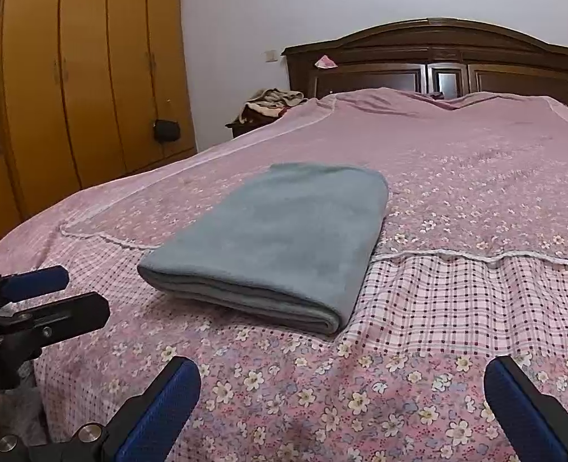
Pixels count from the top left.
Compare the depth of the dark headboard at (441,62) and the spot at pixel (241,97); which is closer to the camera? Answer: the dark headboard at (441,62)
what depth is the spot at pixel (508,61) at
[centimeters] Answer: approx. 178.0 cm
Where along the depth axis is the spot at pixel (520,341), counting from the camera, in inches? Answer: approx. 6.6 in
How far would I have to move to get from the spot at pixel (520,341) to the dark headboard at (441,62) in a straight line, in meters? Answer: approx. 2.347 m
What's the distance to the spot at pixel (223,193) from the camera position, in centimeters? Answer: approx. 58.1 cm
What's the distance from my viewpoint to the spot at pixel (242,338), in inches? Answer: approx. 8.9 in
